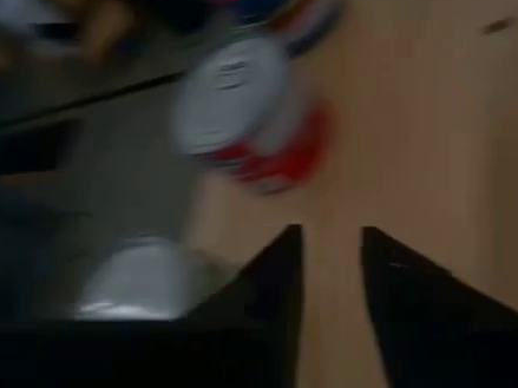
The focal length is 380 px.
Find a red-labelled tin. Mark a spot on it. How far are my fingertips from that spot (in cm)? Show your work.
Where the fingertips would meet: pixel (339, 245), depth ≈ 11.0 cm
Red-labelled tin: pixel (249, 117), depth ≈ 20.6 cm
Forward = object depth − fingertip depth = 20.6 − 11.0 = 9.6 cm
Right of the fingertips ≈ -3.9 cm
Down from the fingertips ≈ -5.2 cm
Distance = √(forward² + right² + down²) = √(9.6² + (-3.9)² + (-5.2)²) = 11.6 cm
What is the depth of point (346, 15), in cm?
28.6
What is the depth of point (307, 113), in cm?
22.6
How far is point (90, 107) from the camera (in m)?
2.53
